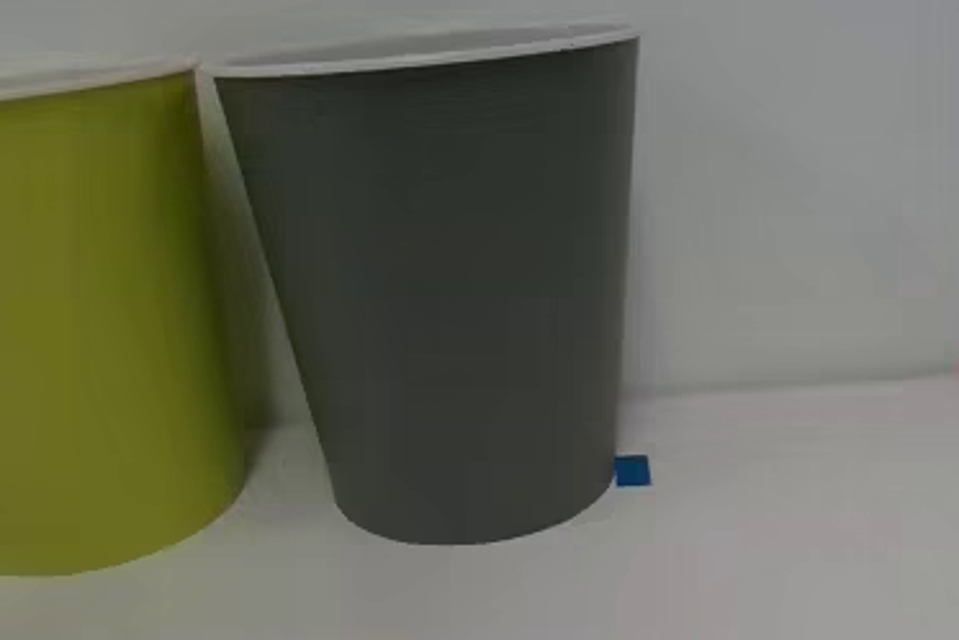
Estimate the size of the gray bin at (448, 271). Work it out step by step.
Physical size ~ 28.7 cm
Opposite edges: (422, 36), (472, 540)
Apparent size = sqrt((472 - 422)**2 + (540 - 36)**2) = 506 px
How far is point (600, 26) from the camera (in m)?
0.557
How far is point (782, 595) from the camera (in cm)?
44.7
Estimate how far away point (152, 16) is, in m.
0.587
